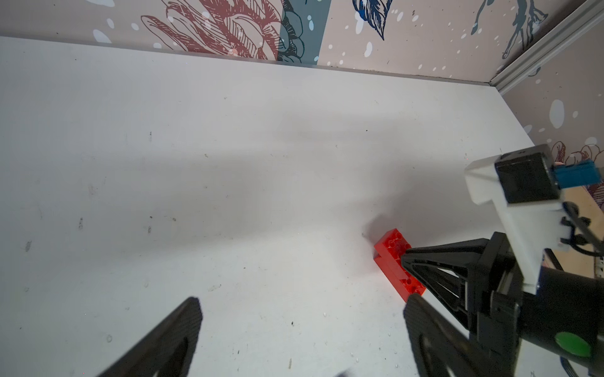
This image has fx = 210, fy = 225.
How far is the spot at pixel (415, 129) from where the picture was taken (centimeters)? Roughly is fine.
42 centimeters
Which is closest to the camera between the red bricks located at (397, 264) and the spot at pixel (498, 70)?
The red bricks located at (397, 264)
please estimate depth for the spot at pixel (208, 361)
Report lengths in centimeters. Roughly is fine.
20 centimeters
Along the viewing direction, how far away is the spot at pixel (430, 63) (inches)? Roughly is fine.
21 inches
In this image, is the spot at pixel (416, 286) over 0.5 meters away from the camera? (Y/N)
N
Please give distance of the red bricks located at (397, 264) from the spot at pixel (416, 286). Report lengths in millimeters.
39 millimeters
